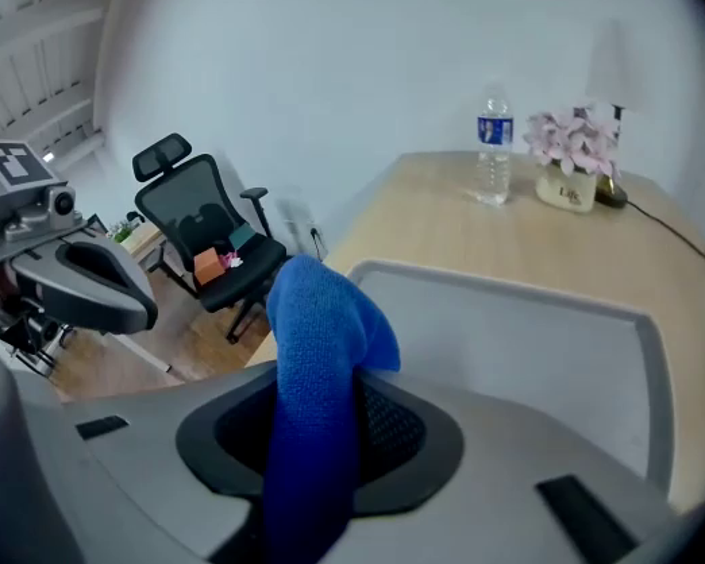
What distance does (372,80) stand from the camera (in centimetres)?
52.1

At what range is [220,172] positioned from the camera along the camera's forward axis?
1.12 meters

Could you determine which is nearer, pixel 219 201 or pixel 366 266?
pixel 366 266

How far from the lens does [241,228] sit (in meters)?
1.09

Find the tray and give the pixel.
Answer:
[519, 339]

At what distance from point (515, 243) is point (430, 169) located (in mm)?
369

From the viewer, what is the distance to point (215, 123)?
84.5cm

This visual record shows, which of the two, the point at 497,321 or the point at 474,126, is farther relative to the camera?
the point at 474,126

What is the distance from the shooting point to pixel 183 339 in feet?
4.04

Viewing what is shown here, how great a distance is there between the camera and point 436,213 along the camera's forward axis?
1.191 feet

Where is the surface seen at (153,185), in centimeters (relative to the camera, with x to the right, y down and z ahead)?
(-107.5, -51.0, 72.6)

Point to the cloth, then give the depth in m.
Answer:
[320,324], 0.094 m

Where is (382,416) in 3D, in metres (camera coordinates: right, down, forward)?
(0.013, 0.052, 0.073)

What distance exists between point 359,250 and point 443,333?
0.19 meters

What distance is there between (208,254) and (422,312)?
115.3 cm

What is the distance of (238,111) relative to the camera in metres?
0.76

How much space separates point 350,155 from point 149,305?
88.3 centimetres

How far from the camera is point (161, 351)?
117.0 cm

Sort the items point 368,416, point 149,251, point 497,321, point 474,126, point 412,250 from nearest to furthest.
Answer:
point 368,416, point 497,321, point 412,250, point 474,126, point 149,251
